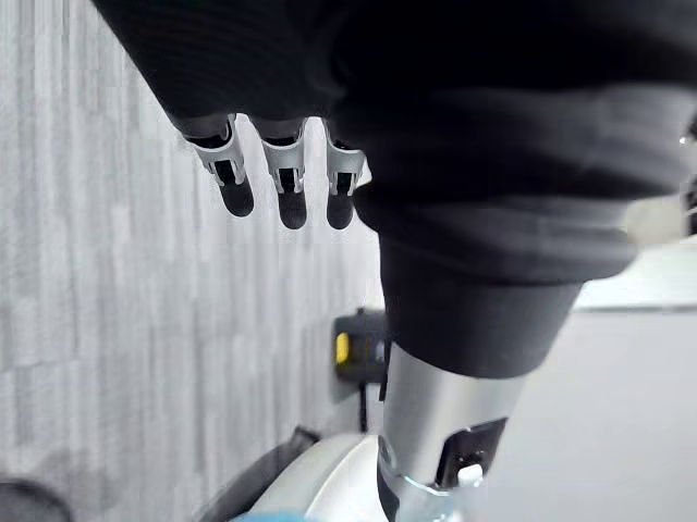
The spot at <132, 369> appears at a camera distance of 26 inches.
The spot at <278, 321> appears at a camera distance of 40 inches.
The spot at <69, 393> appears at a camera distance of 22 inches.
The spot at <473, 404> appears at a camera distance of 3 inches.
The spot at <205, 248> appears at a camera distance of 31 inches.
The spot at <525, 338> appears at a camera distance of 3 inches.
